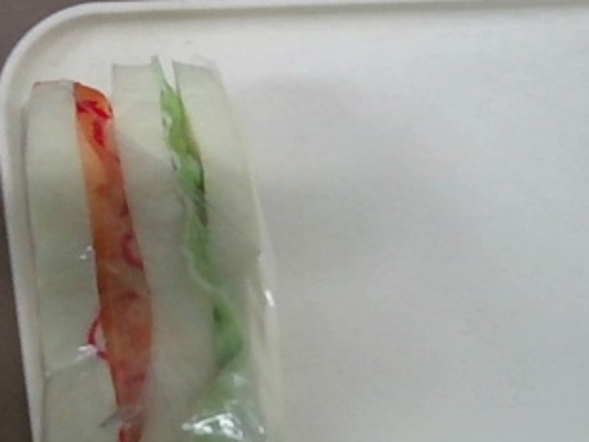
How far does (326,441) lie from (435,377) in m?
0.044

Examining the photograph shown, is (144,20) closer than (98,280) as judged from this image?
No

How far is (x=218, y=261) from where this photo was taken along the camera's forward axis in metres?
0.133

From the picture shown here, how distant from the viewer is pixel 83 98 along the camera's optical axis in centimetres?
14.5

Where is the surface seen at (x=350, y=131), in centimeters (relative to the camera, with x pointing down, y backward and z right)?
(-2.8, -23.6, 1.8)

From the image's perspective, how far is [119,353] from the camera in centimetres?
12.3

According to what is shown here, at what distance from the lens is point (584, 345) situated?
0.839 feet

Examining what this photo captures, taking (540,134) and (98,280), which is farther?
(540,134)

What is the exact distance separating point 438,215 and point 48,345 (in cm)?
15.0

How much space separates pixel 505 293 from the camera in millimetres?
250

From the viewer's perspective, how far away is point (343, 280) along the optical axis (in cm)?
24.6

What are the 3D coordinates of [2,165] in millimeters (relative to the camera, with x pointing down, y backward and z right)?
(-17, -227, -91)

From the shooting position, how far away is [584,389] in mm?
259

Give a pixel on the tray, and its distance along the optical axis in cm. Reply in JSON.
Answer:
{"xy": [572, 312], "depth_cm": 25.3}

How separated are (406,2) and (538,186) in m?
0.073

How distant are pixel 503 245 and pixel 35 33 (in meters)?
0.162

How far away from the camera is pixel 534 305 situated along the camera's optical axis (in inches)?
9.91

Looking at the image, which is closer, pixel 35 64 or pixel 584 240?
pixel 35 64

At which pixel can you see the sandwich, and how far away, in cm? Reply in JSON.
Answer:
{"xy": [148, 370], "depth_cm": 12.2}
